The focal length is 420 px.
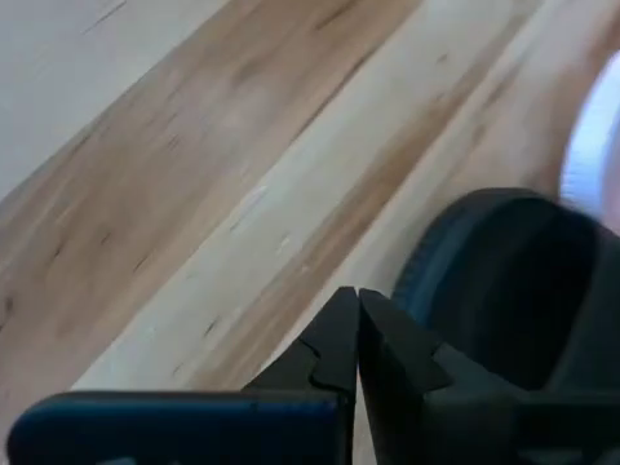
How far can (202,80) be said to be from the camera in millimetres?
121

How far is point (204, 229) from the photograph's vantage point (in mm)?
126

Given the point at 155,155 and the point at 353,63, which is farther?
the point at 353,63

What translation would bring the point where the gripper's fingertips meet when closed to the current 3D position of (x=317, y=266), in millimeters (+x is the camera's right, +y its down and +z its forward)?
(-12, -8, 37)

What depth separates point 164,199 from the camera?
0.119 meters

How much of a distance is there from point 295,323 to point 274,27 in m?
0.096

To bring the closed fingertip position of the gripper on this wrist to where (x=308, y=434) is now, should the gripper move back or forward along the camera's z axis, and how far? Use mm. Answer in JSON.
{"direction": "back", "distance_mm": 74}

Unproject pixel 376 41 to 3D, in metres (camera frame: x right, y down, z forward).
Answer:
(0.024, -0.069, 0.150)

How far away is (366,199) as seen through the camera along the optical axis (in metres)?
0.154

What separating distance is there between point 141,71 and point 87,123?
0.020 metres

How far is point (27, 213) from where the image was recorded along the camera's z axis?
0.104 meters

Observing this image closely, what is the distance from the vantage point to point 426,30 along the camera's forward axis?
0.161m

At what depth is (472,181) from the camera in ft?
0.597

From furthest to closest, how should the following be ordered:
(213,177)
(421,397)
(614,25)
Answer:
(614,25) > (213,177) > (421,397)

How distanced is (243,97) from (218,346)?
0.077 meters

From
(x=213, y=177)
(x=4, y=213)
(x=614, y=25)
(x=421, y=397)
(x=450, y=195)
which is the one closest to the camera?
(x=421, y=397)

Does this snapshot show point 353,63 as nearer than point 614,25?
Yes

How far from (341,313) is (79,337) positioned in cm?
7.3

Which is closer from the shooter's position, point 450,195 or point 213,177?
point 213,177

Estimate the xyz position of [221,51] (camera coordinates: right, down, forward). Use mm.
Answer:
(-26, -53, 123)

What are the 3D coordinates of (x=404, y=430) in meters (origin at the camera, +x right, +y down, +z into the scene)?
(0.015, 0.032, 0.066)

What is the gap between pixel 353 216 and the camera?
15.2 centimetres

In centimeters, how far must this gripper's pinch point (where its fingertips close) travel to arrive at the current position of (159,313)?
5.9

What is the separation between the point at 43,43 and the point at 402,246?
5.07 inches

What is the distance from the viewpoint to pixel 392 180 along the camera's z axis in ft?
0.522

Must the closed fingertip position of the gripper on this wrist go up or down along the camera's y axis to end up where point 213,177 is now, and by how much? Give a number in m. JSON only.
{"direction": "up", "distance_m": 0.036}

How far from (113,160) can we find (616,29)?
0.909 ft
